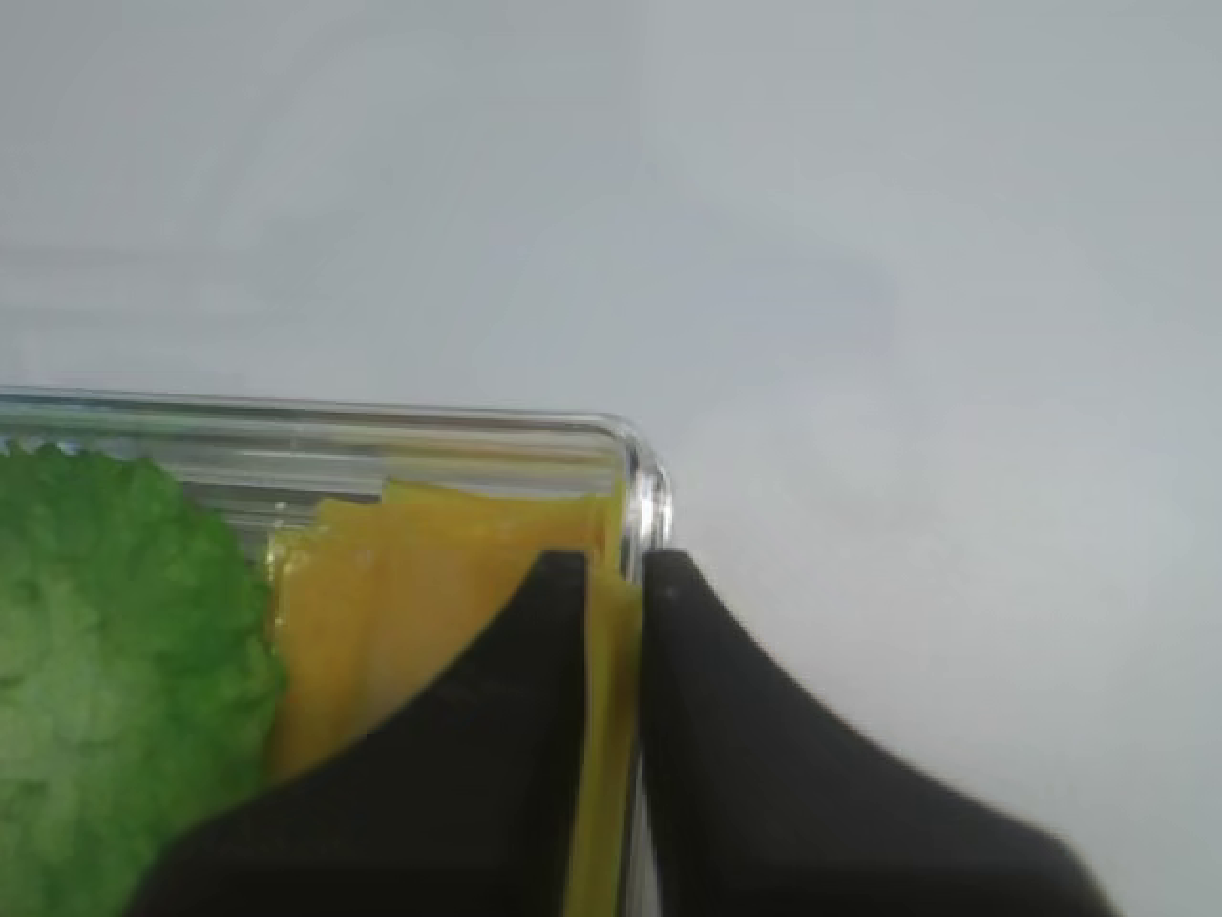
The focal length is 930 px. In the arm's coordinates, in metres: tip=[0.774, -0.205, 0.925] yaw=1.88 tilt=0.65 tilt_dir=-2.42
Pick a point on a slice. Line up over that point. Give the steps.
Slice: pixel (411, 595)
Going straight down, the gripper lands at: (726, 626)
Gap right in the picture ≈ -0.058 m
Gap up in the picture ≈ 0.006 m
Picture right, in the arm's axes = (cos(yaw), sin(yaw)) = (cos(1.88), sin(1.88)) = (-0.304, 0.953)
Picture up, in the arm's axes = (-sin(yaw), cos(yaw)) = (-0.953, -0.304)
Move = gap right × picture right + gap up × picture up = -0.058 × (-0.304, 0.953) + 0.006 × (-0.953, -0.304) = (0.012, -0.057) m
Goal = tip + move = (0.774, -0.205) + (0.012, -0.057) = (0.786, -0.262) m
Distance to move = √(0.012² + (-0.057)²) = 0.058 m
Lined up to begin with (within 0.02 m)? 0.058 ≥ 0.02, so no
